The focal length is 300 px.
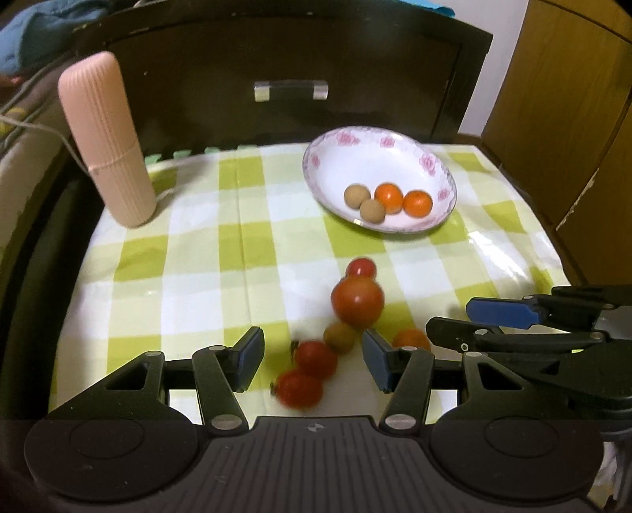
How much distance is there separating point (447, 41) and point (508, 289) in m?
0.324

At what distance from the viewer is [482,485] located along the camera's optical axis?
3.6 centimetres

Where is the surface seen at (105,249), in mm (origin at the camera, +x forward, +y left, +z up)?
(263, 227, 19)

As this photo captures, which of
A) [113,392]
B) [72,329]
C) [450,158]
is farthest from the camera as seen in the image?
[450,158]

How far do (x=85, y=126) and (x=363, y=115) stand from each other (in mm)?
340

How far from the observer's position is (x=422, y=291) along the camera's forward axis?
0.273 m

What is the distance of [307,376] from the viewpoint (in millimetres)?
201

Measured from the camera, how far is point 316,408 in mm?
207

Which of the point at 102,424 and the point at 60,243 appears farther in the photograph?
the point at 60,243

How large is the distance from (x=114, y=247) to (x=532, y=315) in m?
0.373

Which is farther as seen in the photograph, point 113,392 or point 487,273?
point 487,273

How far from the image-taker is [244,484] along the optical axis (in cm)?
4.2

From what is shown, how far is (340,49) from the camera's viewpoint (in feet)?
0.936

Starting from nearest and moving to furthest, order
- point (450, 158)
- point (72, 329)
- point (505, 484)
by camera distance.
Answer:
point (505, 484) < point (72, 329) < point (450, 158)

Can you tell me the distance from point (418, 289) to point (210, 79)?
0.336 meters

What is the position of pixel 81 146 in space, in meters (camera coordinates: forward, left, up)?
(0.182, 0.204, 0.105)

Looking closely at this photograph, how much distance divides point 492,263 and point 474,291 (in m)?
0.050

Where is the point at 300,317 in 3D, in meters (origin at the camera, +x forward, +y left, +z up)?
(0.249, 0.012, -0.043)

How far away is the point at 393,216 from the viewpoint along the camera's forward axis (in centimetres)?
31.5

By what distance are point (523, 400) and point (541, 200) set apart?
879mm

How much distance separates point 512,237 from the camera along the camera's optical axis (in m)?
0.312

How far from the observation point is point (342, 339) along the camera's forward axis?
22.4 cm

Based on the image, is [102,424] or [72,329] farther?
[72,329]
